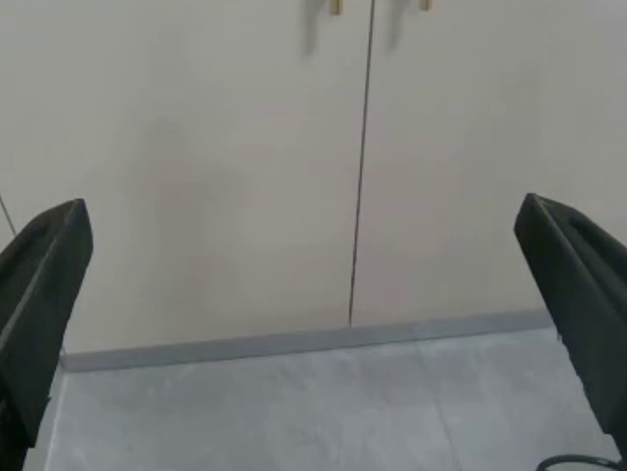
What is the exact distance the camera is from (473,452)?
803 millimetres

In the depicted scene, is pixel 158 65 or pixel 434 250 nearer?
pixel 158 65

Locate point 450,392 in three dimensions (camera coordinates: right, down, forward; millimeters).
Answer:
(201, 235, 874)

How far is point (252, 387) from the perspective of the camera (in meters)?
0.866

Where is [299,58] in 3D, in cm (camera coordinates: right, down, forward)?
(-1.6, -17.0, 55.4)

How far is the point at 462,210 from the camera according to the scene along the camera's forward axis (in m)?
0.717

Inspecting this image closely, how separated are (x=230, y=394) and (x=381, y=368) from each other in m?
0.237

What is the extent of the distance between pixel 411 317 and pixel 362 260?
0.144 m

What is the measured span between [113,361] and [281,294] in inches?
11.92

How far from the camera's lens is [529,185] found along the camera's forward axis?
709mm

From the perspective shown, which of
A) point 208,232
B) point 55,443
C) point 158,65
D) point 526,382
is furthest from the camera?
point 526,382

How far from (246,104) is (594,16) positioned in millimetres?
349

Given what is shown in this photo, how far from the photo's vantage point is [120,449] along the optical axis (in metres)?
0.776

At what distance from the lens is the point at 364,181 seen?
0.663 meters

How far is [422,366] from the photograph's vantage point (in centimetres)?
90.8

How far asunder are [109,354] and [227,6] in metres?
0.552

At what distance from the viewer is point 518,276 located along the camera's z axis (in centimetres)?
81.8

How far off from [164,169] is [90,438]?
43.1 cm

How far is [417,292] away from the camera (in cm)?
80.2

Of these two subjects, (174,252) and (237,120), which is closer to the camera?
(237,120)

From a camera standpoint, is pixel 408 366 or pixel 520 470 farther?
pixel 408 366

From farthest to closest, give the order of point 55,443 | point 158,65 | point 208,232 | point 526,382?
point 526,382, point 55,443, point 208,232, point 158,65

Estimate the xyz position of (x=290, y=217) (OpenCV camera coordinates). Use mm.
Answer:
(-30, -22, 677)
